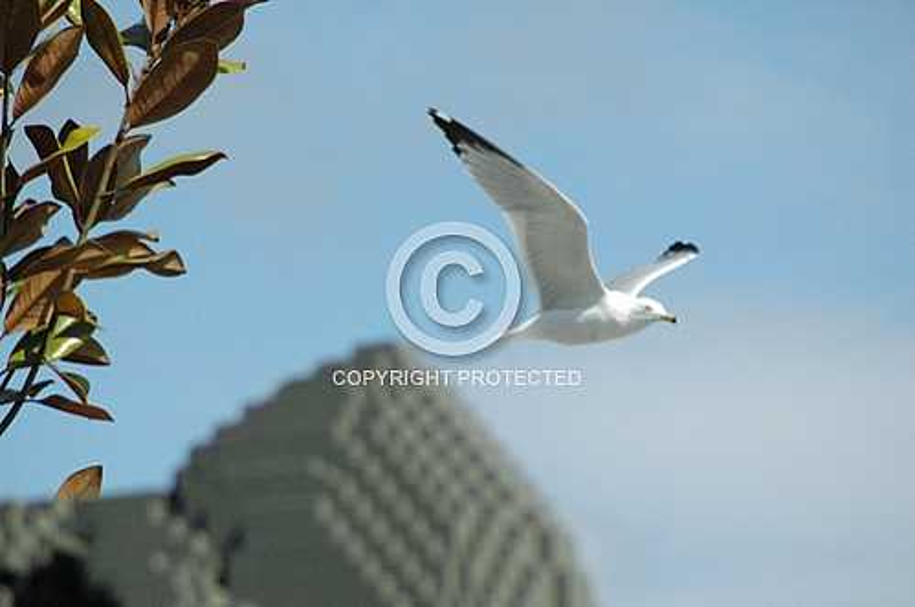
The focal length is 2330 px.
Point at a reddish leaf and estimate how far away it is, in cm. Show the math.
Pixel: (46, 68)
Opposite edges: (13, 116), (76, 28)
Size in pixels = √((76 - 13)² + (116 - 28)²) = 108 px
Real size ≈ 13.5 cm
Depth = focal length × real size / size in pixels = 2330 × 13.5 / 108 = 291.2 cm
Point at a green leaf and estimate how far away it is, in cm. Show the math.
Pixel: (175, 169)
Opposite edges: (123, 186), (224, 154)
Size in pixels = √((224 - 123)² + (186 - 154)²) = 106 px
Real size ≈ 13.4 cm
Depth = focal length × real size / size in pixels = 2330 × 13.4 / 106 = 294.5 cm
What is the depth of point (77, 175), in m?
2.992
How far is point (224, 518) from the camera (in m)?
2.867
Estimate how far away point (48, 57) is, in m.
2.933
